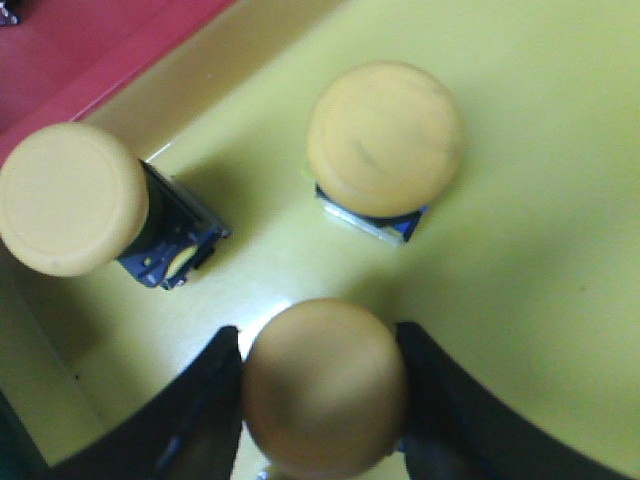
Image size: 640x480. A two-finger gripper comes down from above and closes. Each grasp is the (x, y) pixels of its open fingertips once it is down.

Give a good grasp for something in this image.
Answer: [[281, 155], [486, 177]]

